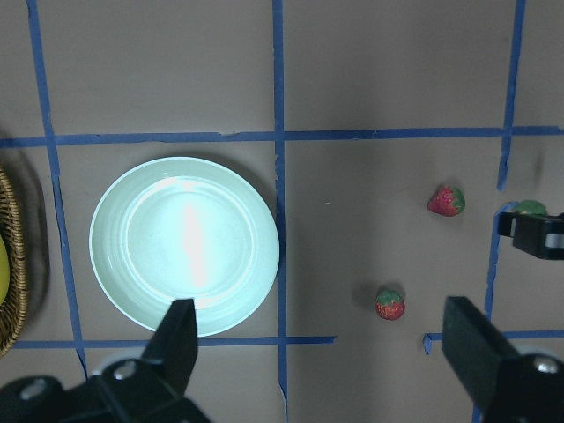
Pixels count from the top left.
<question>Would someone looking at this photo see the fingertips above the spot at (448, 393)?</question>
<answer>Yes.</answer>
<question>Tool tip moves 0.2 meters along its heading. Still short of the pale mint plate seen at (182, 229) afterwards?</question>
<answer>yes</answer>
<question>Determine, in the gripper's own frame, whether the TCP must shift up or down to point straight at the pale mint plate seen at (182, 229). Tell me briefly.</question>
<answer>It's down.</answer>
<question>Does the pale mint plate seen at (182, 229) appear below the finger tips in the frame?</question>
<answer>No.</answer>
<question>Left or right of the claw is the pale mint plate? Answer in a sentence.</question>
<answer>For alignment with the pale mint plate, the direction of travel is left.</answer>
